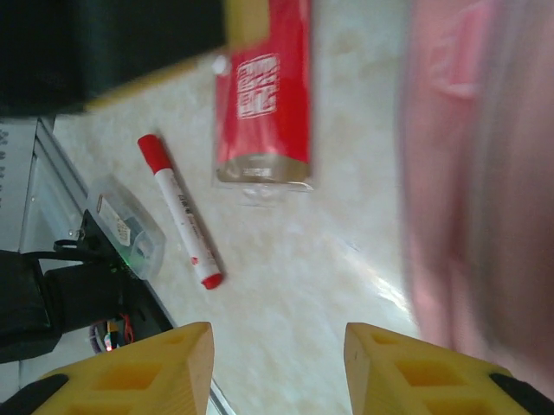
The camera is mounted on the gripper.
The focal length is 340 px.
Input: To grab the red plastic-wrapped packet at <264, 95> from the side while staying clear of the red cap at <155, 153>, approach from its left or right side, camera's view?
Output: right
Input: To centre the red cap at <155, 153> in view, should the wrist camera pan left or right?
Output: left
